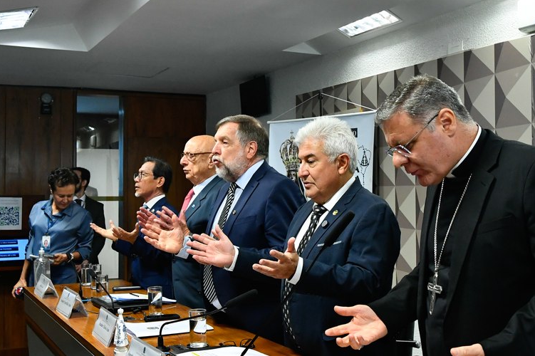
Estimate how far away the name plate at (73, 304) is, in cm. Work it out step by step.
Edges: (56, 310), (86, 310)
Real size ≈ 15.0 cm
Size in the image = 86 − 56 = 30 px
Focal length ≈ 600 px
Depth = focal length × real size / size in the image = 600 × 15.0 / 30 = 300.0 cm
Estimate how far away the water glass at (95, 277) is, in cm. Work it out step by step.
Edges: (97, 264), (96, 290)
Real size ≈ 16.2 cm
Size in the image = √((97 − 96)² + (290 − 264)²) = 26 px
Depth = focal length × real size / size in the image = 600 × 16.2 / 26 = 373.8 cm
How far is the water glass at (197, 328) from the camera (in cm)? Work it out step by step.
Edges: (197, 308), (198, 348)
Real size ≈ 14.6 cm
Size in the image = √((198 − 197)² + (348 − 308)²) = 40 px
Depth = focal length × real size / size in the image = 600 × 14.6 / 40 = 219.0 cm
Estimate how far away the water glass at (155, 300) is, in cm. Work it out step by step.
Edges: (154, 286), (155, 315)
Real size ≈ 13.7 cm
Size in the image = √((155 − 154)² + (315 − 286)²) = 29 px
Depth = focal length × real size / size in the image = 600 × 13.7 / 29 = 283.4 cm
